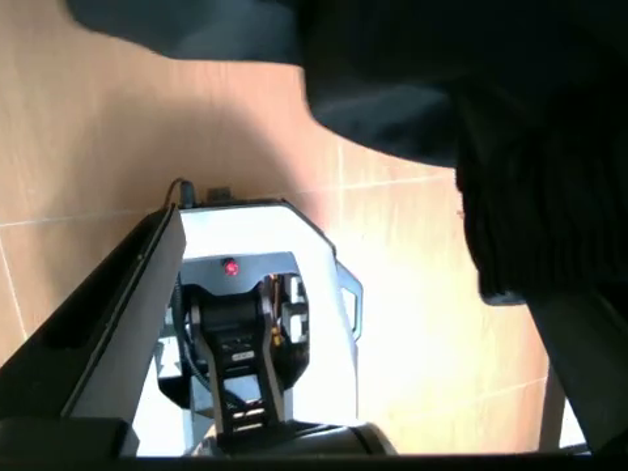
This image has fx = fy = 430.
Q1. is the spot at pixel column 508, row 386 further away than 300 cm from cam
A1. No.

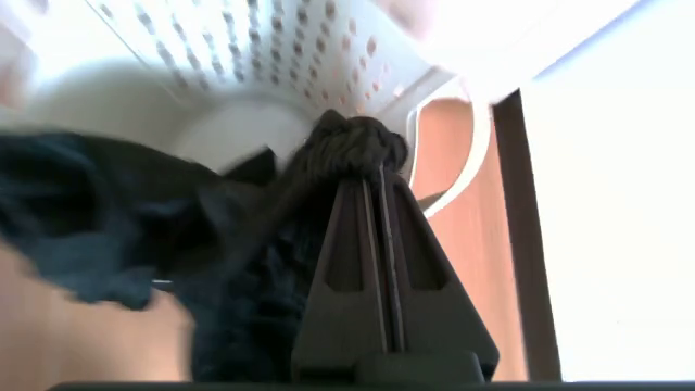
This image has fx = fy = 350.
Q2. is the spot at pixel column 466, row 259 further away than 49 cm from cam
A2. Yes.

